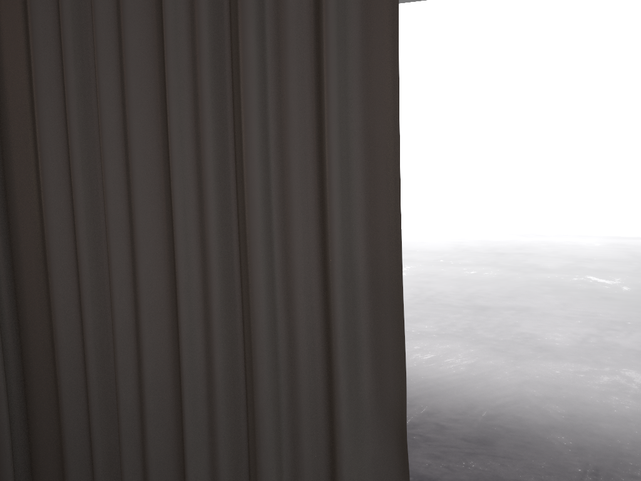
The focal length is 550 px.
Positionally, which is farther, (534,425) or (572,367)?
(572,367)

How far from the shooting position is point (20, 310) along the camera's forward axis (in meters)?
0.89

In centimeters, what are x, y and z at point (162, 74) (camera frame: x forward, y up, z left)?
(73, 18, 21)

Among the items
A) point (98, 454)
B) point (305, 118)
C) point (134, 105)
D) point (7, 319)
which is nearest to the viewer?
point (305, 118)

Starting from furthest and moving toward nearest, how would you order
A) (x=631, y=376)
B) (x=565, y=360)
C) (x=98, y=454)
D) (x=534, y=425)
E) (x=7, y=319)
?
(x=565, y=360), (x=631, y=376), (x=534, y=425), (x=7, y=319), (x=98, y=454)

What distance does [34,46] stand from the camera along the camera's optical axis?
0.79m

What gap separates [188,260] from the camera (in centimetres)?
75

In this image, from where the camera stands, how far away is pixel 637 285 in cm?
423

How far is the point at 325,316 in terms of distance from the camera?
0.69m

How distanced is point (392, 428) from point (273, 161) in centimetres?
36

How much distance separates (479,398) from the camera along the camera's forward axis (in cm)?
234

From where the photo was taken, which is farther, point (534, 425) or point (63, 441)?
point (534, 425)

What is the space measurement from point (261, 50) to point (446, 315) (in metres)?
3.10

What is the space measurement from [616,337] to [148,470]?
296 centimetres

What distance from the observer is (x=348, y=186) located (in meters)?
0.64

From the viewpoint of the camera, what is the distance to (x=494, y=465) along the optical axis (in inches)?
72.0

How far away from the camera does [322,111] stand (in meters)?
0.64

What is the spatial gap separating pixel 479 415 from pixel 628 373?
89 centimetres

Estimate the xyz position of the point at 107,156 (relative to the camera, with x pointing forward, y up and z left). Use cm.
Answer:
(76, 8, 29)

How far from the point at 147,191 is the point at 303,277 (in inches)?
9.9

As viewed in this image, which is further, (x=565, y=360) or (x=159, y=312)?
(x=565, y=360)

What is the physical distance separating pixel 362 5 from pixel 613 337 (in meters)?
3.04

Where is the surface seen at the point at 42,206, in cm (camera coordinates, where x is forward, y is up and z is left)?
(82, 1, 41)
